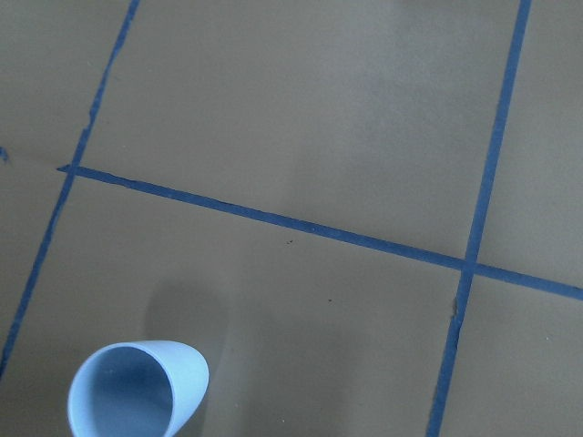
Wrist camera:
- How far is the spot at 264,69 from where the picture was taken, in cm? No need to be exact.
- I'd estimate 43 centimeters.
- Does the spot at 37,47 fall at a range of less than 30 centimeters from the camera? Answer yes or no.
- no
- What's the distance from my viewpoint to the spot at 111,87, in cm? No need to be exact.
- The camera is 45 centimeters from the spot at 111,87.
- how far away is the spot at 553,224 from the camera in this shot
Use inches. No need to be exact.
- Roughly 14 inches.
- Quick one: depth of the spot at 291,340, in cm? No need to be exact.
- 37 centimeters or so.
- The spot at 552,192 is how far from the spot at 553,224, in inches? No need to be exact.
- approx 1 inch
